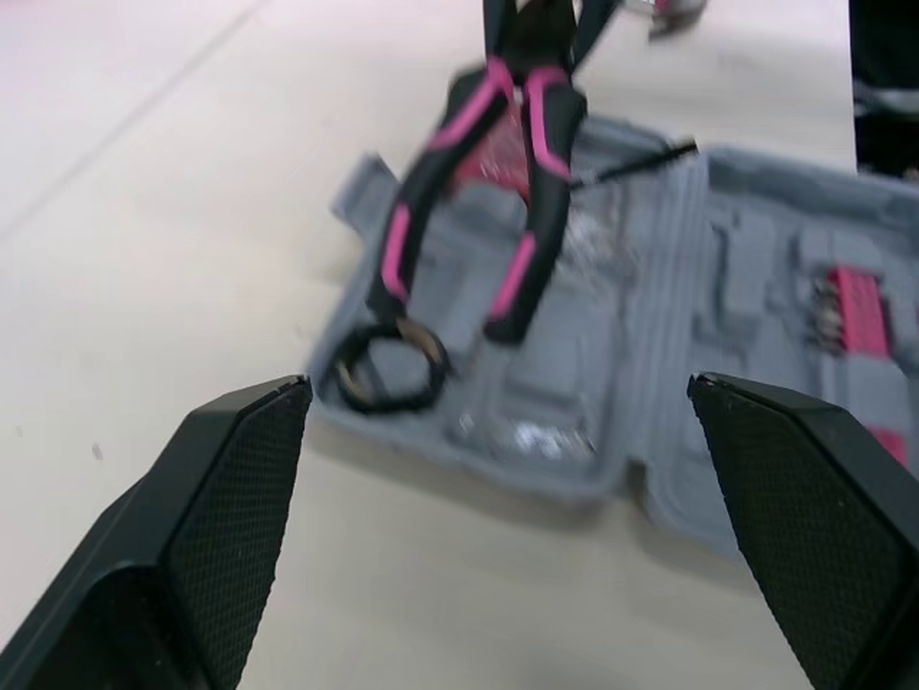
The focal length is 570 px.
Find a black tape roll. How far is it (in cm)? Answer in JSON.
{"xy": [407, 331], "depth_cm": 23.8}
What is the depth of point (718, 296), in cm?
24.9
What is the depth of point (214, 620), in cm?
6.4
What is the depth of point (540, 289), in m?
0.177
